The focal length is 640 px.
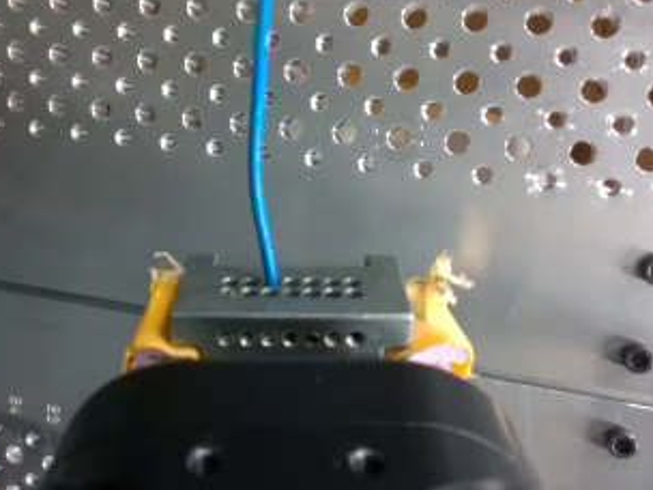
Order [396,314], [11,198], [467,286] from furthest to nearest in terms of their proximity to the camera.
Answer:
[11,198], [467,286], [396,314]

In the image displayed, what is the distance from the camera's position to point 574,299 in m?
0.228

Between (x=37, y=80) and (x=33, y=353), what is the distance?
0.397 ft

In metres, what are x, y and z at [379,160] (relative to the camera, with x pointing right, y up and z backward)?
(0.019, 0.031, -0.237)

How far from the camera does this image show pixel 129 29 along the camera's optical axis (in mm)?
254

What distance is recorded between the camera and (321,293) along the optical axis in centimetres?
11.7

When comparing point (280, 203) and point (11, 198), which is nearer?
point (280, 203)

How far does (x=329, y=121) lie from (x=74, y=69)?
0.361 feet

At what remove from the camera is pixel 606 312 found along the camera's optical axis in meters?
0.226

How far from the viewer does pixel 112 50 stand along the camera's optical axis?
256mm

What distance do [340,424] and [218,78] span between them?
7.71 inches

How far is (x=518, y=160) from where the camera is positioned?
0.742ft

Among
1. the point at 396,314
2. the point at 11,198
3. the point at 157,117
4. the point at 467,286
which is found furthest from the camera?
the point at 11,198

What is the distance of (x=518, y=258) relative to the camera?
23.0 centimetres

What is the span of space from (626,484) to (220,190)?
0.183 metres

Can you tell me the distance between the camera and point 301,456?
0.240 ft

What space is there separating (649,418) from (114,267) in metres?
0.212

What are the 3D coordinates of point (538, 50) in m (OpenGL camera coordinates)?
(0.070, 0.064, -0.219)

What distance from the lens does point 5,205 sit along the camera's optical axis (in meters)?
0.279

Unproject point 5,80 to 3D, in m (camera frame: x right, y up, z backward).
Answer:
(-0.137, 0.070, -0.268)

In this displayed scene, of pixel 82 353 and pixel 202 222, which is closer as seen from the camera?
pixel 202 222

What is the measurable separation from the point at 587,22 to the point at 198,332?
17.1cm

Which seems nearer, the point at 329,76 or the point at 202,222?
the point at 329,76
